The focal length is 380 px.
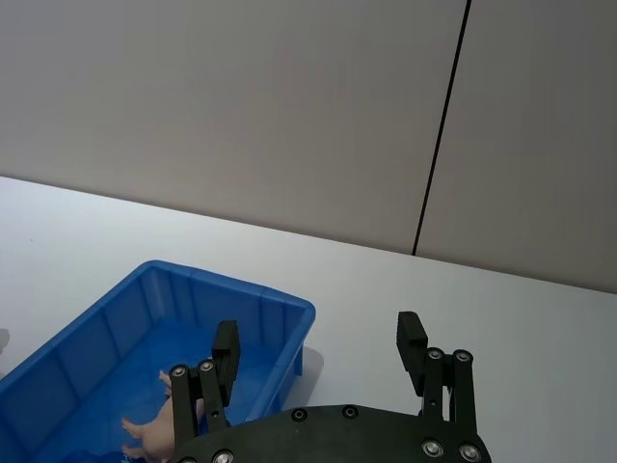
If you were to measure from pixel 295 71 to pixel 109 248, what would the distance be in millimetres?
331

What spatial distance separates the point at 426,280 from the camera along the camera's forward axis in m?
0.473

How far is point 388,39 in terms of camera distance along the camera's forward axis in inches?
15.85

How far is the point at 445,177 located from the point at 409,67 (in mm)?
136

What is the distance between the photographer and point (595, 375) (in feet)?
1.200

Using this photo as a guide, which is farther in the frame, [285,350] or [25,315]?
[25,315]

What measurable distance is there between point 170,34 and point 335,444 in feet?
1.640

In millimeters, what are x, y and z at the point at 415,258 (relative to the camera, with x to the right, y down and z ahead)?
(146, 36, 508)

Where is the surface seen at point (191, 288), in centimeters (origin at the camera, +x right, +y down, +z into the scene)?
(-11.0, 5.4, 36.1)

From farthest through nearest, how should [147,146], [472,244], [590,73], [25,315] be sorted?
[147,146], [472,244], [25,315], [590,73]

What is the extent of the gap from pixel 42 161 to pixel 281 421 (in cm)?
69.0

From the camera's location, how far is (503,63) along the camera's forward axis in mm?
384

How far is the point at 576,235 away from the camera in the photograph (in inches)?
17.73

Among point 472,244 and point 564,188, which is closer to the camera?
point 564,188

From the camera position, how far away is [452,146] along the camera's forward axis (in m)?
0.439

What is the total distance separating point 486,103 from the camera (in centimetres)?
40.8

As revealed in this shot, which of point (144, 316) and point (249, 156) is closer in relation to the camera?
point (144, 316)

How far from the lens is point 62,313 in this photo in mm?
408

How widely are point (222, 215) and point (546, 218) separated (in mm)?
434

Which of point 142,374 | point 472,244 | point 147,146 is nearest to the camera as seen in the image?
point 142,374

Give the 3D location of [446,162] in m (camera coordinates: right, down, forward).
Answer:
(0.167, -0.083, 0.451)

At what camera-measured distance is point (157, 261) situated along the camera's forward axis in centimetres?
36.7

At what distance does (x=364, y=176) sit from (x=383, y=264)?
118 millimetres
